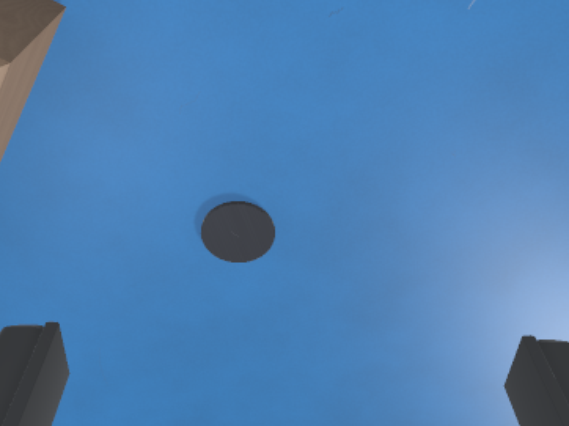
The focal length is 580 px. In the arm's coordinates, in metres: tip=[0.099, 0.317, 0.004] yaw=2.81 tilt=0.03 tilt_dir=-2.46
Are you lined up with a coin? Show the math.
Coin: at (238, 231)
Going straight down, the gripper lands at: (276, 119)
Offset right in the image ~ -0.011 m
Offset up in the image ~ -0.039 m
Image right, in the arm's axes = (cos(yaw), sin(yaw)) = (cos(2.81), sin(2.81)) = (-0.946, 0.326)
Image up, in the arm's axes = (-sin(yaw), cos(yaw)) = (-0.326, -0.946)
Move = offset right * image right + offset up * image up = -0.011 * (-0.946, 0.326) + (-0.039) * (-0.326, -0.946) = (0.023, 0.033) m
New position = tip + move = (0.099, 0.317) + (0.023, 0.033) = (0.122, 0.350) m
Distance to move = sqrt(0.023**2 + 0.033**2) = 0.040 m
Lined up (within 0.02 m)? 0.040 >= 0.02, so no
